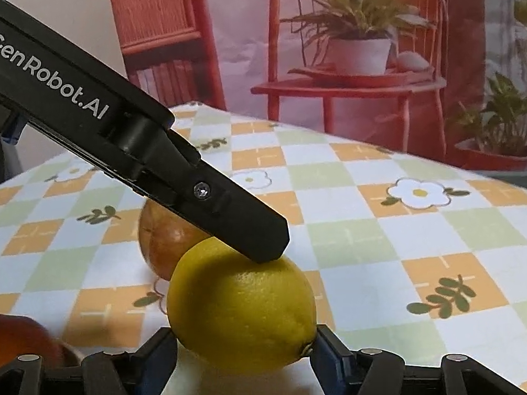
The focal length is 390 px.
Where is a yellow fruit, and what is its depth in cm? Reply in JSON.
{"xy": [245, 316], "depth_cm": 12.4}
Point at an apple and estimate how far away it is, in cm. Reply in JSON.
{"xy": [166, 236], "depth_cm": 22.4}
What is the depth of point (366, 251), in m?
0.26
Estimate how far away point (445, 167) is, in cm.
35.0
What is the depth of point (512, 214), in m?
0.27
